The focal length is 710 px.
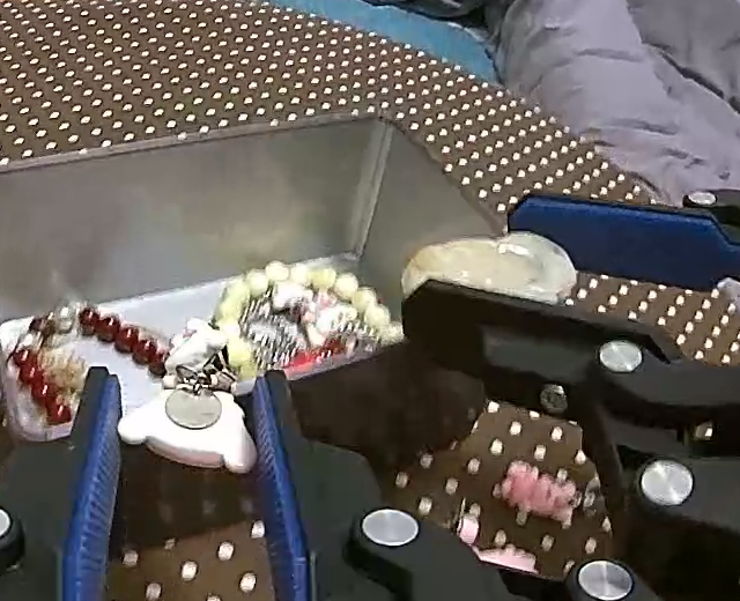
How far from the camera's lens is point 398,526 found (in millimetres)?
84

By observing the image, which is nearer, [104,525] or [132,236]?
[104,525]

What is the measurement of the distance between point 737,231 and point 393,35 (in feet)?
3.452

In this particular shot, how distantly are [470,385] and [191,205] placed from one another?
103mm

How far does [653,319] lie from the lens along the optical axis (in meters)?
0.302

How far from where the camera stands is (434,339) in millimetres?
141

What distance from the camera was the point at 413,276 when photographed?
14.8cm

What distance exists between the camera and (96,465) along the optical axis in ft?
0.297

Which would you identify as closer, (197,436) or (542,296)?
(197,436)

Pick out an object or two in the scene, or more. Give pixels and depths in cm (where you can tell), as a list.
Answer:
- small white charm (190,428): 11.7 cm
- pale bead bracelet (300,289)

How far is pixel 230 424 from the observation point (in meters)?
0.121

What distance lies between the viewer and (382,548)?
8.0cm

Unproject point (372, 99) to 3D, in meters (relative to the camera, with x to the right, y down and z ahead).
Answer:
(0.004, -0.109, 0.384)

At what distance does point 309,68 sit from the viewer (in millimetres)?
393

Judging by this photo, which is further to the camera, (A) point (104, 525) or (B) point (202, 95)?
(B) point (202, 95)

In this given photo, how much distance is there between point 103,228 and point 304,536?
0.154 meters

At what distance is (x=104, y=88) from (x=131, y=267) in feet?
0.508

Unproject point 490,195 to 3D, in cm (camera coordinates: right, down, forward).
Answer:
(5.9, -4.8, 33.8)
